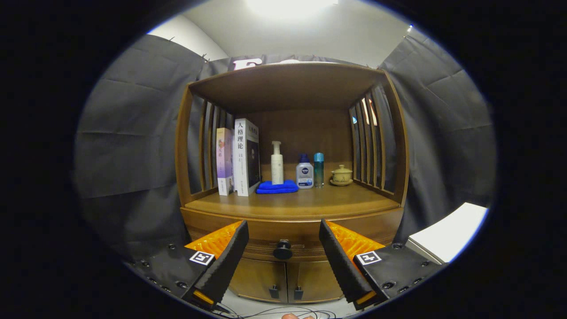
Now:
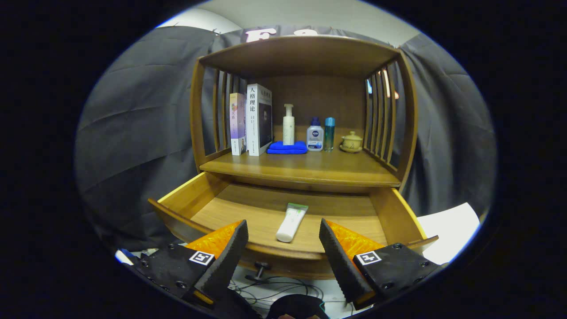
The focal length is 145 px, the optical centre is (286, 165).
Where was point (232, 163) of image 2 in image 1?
[219, 203]
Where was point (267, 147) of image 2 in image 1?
[256, 187]
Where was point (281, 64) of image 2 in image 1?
[267, 99]
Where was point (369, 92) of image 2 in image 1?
[354, 122]
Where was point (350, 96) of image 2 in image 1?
[335, 129]
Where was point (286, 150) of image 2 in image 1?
[276, 189]
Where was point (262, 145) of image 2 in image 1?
[251, 185]
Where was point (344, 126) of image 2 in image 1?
[333, 161]
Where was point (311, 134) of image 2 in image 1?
[300, 171]
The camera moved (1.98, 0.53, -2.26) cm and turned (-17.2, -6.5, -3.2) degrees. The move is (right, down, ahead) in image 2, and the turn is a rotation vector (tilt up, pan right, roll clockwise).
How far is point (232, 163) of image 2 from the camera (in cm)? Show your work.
Match in image 1: (219, 203)
Lens distortion: too large to triangulate
Depth: about 39.6 cm
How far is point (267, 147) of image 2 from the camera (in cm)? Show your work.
Match in image 1: (256, 187)
Lens distortion: small
With the camera's turn undone = (256, 187) rotated by (17.2, 6.5, 3.2) degrees = (273, 142)
Disparity in x = 273 - 267 = 6 px, too small to triangulate
Depth: about 51.6 cm
